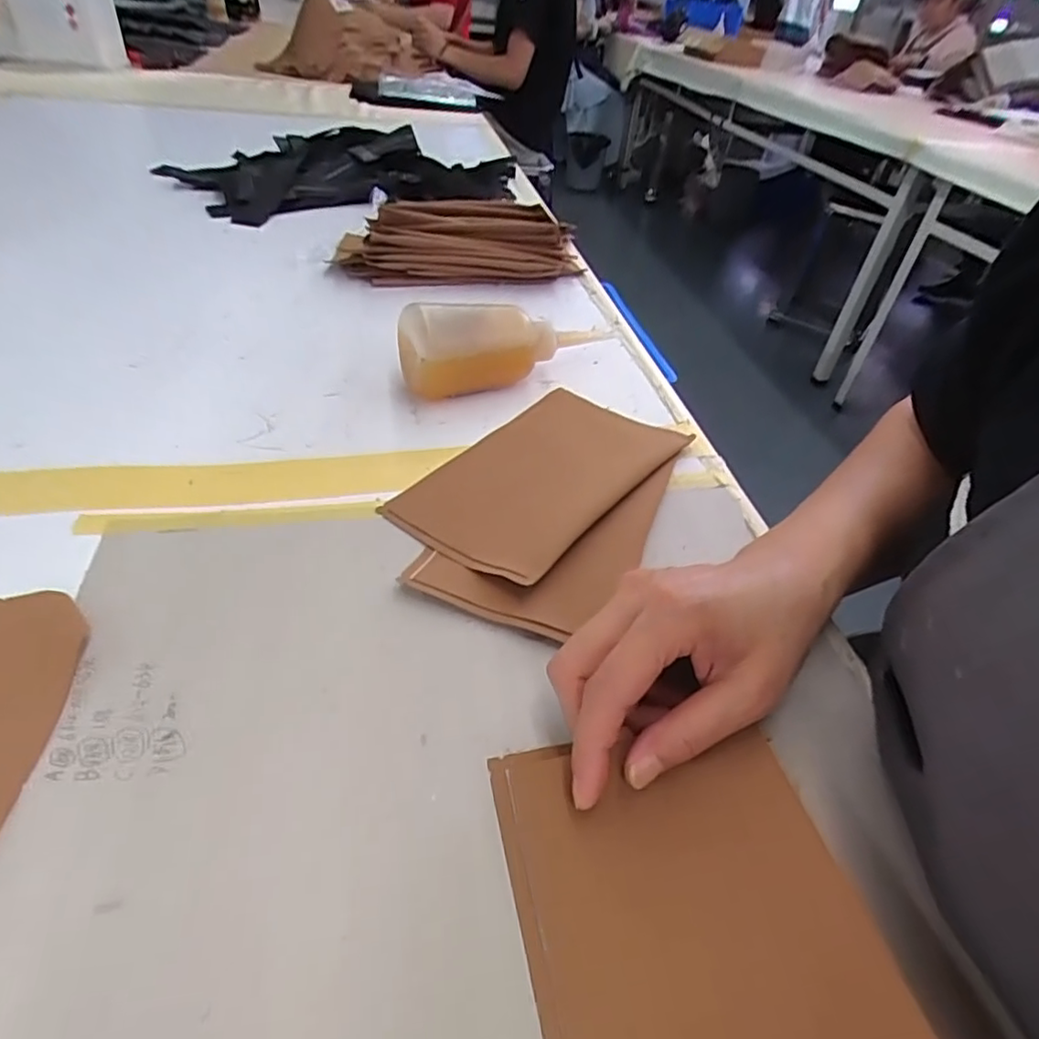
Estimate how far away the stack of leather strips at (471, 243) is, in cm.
62.0
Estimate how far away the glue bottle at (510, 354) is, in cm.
47.1
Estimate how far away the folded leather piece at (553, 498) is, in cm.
39.4
